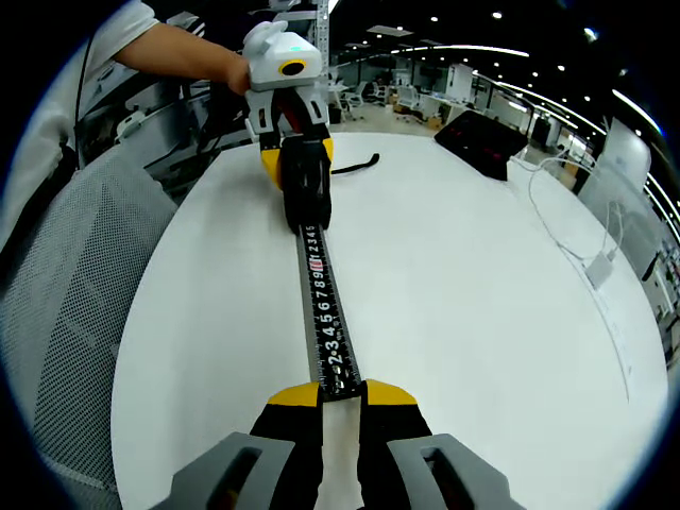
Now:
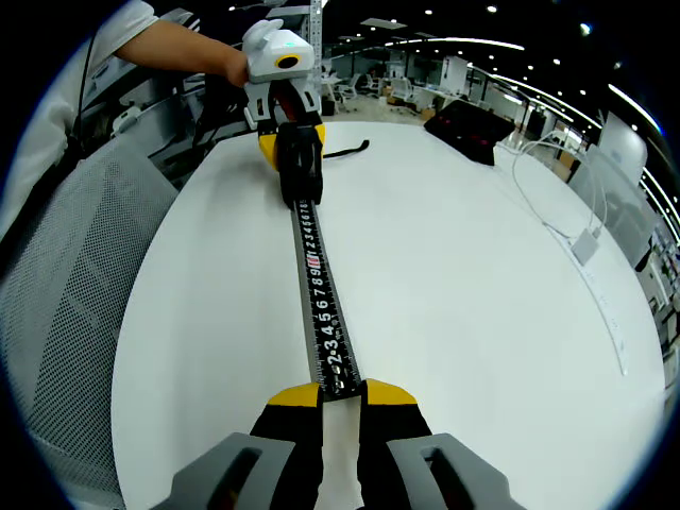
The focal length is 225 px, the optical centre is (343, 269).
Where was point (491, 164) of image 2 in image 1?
[503, 179]
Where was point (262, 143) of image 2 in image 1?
[265, 159]
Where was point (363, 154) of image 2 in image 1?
[373, 169]
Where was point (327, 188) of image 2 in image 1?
[335, 210]
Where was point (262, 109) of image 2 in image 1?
[265, 121]
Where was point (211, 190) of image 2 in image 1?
[213, 204]
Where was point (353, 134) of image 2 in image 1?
[362, 147]
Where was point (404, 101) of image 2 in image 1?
[410, 109]
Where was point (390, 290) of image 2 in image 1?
[402, 326]
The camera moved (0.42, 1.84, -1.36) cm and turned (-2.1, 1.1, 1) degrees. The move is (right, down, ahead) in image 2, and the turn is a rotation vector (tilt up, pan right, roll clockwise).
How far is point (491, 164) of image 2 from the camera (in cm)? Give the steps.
Same point in image 1: (503, 179)
Lens distortion: too large to triangulate
Estimated depth: about 37.1 cm
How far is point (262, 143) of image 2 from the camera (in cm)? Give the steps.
Same point in image 1: (265, 159)
Lens distortion: too large to triangulate
Estimated depth: about 23.2 cm
